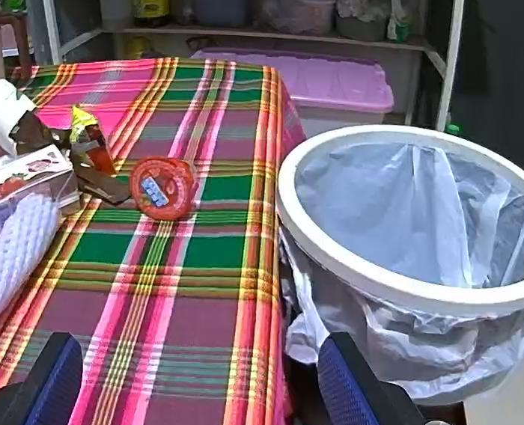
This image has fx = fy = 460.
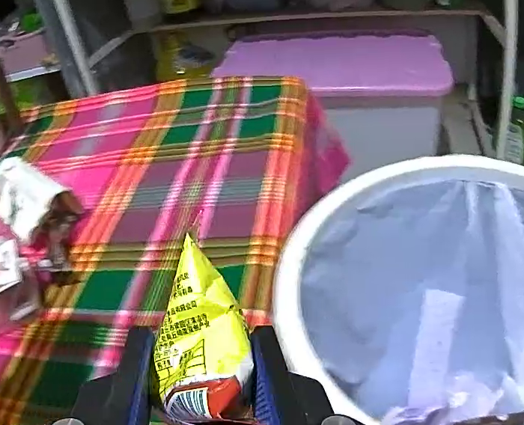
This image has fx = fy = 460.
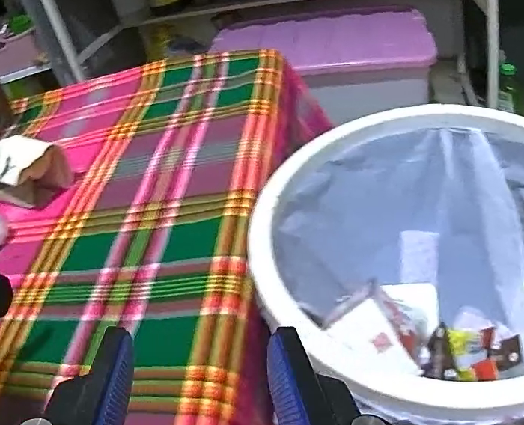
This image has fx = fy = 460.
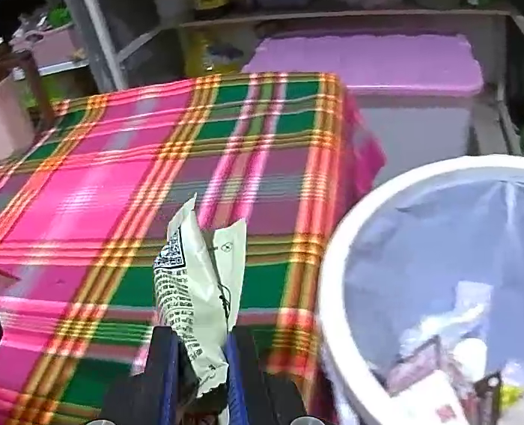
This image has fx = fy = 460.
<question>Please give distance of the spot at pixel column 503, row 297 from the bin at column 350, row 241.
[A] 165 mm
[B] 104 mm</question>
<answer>[A] 165 mm</answer>
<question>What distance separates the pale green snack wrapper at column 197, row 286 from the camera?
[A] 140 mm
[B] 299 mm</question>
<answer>[A] 140 mm</answer>
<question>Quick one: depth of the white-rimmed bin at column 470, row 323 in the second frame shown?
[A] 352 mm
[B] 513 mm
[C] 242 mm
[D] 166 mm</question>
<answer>[A] 352 mm</answer>
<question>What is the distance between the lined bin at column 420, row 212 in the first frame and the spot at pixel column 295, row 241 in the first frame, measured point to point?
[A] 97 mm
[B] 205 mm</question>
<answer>[B] 205 mm</answer>
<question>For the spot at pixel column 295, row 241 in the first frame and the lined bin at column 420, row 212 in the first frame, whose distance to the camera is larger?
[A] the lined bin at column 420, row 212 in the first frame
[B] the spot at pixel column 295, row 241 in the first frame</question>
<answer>[A] the lined bin at column 420, row 212 in the first frame</answer>
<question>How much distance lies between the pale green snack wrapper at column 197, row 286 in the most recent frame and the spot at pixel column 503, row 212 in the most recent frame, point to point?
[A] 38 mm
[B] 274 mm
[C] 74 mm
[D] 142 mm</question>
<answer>[B] 274 mm</answer>
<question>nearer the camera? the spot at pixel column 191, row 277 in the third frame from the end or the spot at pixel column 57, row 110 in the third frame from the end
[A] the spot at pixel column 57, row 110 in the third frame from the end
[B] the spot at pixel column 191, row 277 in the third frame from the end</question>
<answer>[B] the spot at pixel column 191, row 277 in the third frame from the end</answer>
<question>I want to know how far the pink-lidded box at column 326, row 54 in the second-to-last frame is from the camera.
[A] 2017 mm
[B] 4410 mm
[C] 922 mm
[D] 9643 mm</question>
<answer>[C] 922 mm</answer>
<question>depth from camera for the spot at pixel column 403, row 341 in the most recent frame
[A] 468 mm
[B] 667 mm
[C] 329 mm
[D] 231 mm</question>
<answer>[C] 329 mm</answer>
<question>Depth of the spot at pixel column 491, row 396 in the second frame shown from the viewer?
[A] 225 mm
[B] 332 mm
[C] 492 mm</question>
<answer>[B] 332 mm</answer>
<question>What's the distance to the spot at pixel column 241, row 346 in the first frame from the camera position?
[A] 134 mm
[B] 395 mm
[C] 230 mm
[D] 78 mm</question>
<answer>[C] 230 mm</answer>
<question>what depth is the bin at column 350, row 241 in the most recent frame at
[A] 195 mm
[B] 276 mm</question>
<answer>[B] 276 mm</answer>
